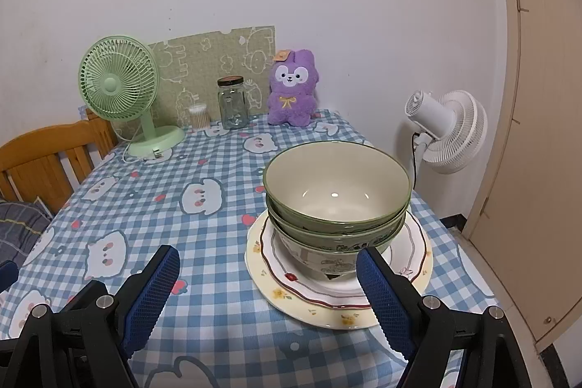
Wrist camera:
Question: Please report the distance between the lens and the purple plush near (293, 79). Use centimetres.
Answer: 63.5 centimetres

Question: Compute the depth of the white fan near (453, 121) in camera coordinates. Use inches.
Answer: 24.0 inches

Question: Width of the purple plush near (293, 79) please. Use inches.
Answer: 4.8 inches

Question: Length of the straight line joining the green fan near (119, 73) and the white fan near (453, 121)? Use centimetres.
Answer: 91.2 centimetres

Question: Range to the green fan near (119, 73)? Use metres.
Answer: 0.452 metres

